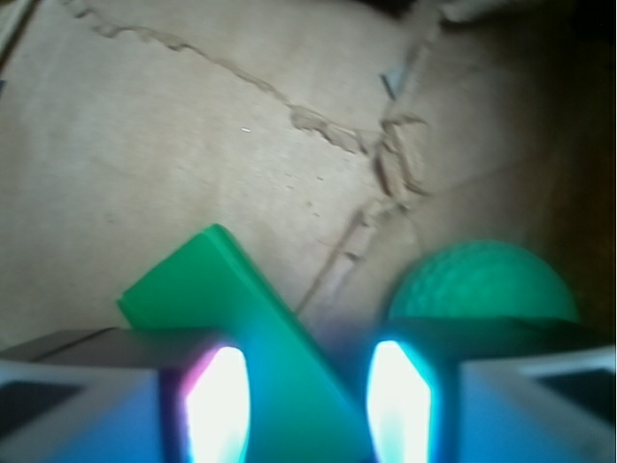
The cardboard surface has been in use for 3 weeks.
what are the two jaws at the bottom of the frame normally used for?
gripping and picking things up
Does the green block at <231, 289> sit beyond the 4.9 cm mark from the camera? True or false?
True.
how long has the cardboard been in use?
The cardboard has been in use for 3 weeks.
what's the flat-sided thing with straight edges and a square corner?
a green block
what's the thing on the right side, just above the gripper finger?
a green dimpled ball
So how far away from us is the point at <324, 252> in this picture in cm?
8.8
how far away is the point at <582, 269> from the camera in this shot
Use cm.
8.4
